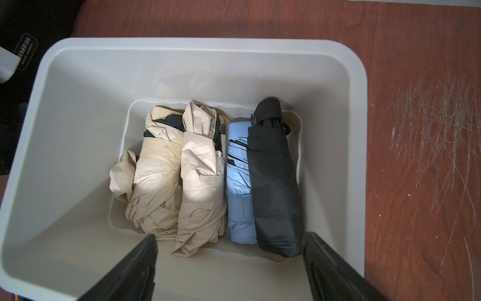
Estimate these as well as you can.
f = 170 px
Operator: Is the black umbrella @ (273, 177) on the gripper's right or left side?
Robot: right
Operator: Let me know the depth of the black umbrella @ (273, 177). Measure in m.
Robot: 0.178 metres
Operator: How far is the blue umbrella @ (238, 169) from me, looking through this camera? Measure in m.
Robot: 0.229 metres
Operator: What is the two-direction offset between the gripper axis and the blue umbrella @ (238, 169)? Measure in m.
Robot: right: 0.005 metres and down: 0.038 metres
